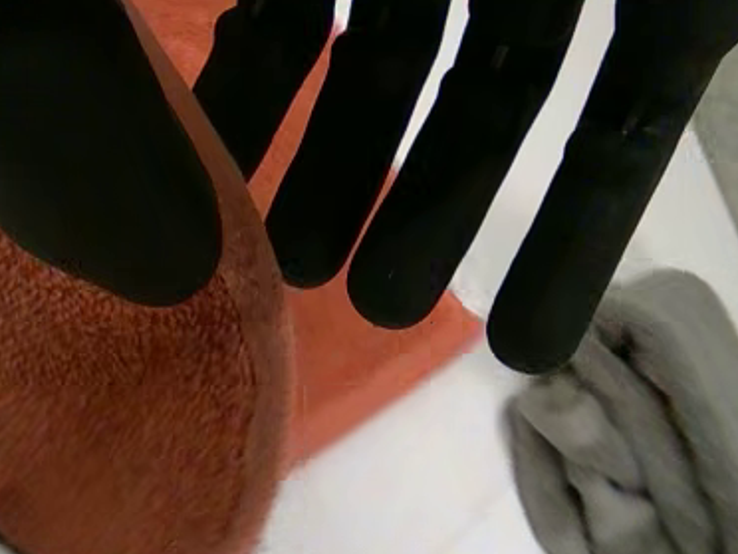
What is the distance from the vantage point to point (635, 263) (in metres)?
0.551

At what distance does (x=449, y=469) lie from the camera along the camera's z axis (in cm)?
36.0

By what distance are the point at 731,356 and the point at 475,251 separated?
0.157 meters

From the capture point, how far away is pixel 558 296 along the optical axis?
0.414 ft

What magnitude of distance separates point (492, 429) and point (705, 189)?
398mm

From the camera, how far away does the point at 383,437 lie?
0.338 m

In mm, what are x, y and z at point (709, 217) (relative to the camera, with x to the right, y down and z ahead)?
(279, -47, 677)

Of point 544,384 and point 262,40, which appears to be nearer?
point 262,40

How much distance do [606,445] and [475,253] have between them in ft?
0.393

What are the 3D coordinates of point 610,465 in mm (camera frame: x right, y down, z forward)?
(110, 87, 363)

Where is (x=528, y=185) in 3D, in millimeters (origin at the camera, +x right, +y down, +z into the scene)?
(94, -53, 480)

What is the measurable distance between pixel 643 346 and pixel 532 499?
90 millimetres

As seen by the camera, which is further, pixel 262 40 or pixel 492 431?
pixel 492 431

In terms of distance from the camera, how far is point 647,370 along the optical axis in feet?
1.186

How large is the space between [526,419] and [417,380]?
6.8 cm

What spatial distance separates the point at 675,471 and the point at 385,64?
0.288 metres

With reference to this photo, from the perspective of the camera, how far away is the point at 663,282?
0.496m

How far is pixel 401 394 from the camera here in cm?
35.3

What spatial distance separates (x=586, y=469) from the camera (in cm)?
36.5

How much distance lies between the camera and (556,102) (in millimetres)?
537
